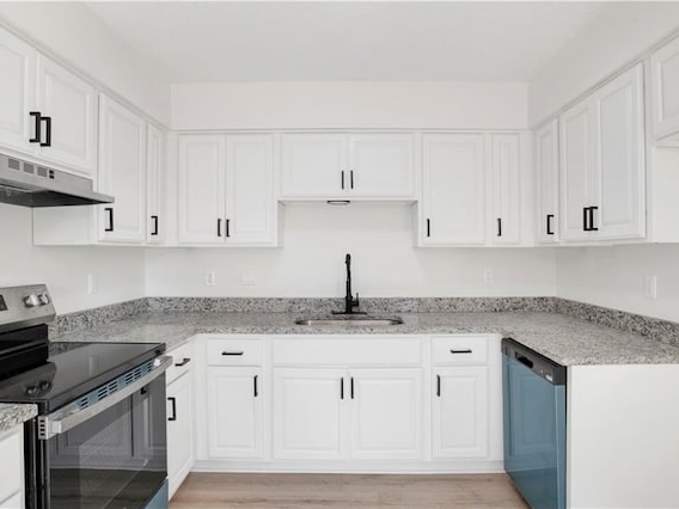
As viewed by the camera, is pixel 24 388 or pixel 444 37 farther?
pixel 444 37

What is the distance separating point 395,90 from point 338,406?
206cm

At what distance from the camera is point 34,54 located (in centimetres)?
167

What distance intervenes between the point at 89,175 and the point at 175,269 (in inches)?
48.7

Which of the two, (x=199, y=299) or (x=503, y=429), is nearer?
(x=503, y=429)

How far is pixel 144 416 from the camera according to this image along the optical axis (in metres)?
1.84

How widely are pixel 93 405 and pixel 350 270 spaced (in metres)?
1.91

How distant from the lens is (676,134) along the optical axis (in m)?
1.58

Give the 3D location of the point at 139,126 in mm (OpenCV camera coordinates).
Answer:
(-1176, -755, 2472)

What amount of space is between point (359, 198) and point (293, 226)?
0.59m

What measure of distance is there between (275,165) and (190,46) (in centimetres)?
83

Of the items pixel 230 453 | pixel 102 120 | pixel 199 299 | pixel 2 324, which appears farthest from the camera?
pixel 199 299

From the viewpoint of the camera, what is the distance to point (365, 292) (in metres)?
3.10

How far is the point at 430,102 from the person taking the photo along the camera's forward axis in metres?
2.80

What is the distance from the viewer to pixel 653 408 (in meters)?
1.74

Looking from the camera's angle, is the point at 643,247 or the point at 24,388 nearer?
the point at 24,388

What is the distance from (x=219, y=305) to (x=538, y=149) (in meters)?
2.44

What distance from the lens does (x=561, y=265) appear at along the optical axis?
302 centimetres

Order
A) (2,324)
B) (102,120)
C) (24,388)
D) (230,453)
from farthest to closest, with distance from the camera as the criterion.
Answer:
(230,453), (102,120), (2,324), (24,388)

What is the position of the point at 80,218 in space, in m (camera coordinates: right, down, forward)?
(-1.26, -0.18, 2.05)

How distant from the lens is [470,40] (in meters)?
2.27

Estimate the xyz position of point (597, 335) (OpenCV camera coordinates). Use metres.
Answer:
(1.34, 0.42, 2.18)

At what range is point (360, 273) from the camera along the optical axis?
10.2 feet
